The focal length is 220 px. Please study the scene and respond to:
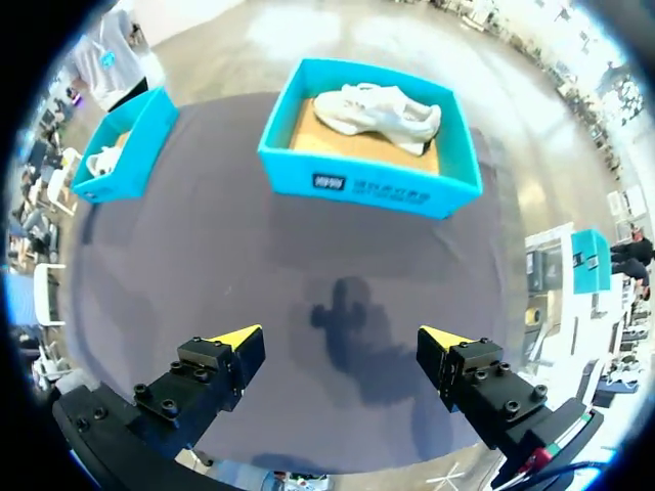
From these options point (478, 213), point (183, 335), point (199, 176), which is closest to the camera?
point (183, 335)

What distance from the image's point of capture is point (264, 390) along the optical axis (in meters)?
0.338

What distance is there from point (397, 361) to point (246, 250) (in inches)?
14.45

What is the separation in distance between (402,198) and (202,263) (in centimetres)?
41.2

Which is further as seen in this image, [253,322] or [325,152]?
[325,152]

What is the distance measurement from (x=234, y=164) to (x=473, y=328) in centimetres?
65.8

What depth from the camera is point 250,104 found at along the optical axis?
45.1 centimetres

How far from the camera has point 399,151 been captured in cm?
45.5

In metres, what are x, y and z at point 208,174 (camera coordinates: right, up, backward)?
(-0.308, 0.178, -0.405)

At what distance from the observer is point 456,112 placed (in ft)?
1.166

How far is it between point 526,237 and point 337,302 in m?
0.585

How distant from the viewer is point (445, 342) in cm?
8.8

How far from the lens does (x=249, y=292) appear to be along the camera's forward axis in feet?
1.220

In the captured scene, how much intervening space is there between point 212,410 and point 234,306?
354 mm

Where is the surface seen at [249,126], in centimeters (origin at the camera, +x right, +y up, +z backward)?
(-23.2, 31.3, -43.7)

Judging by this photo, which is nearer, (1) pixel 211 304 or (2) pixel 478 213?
(1) pixel 211 304

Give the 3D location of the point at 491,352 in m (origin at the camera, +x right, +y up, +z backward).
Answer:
(0.062, -0.042, -0.065)

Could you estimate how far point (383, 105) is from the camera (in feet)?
1.156

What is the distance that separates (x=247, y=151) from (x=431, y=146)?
0.451m

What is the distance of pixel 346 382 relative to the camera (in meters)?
0.359

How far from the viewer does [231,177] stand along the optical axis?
1.341 ft

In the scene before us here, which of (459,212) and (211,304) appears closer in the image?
(211,304)

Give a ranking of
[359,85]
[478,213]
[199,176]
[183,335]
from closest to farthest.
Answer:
[183,335] < [359,85] < [199,176] < [478,213]
